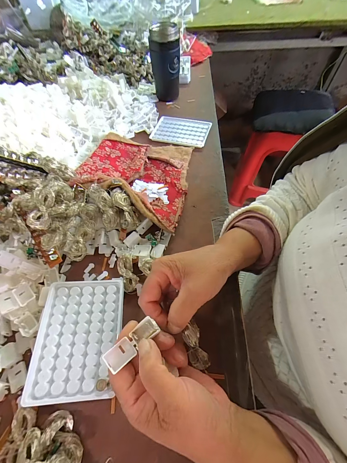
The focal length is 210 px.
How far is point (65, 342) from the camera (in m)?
0.25
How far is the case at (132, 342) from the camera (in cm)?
19.9
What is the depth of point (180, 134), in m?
0.49
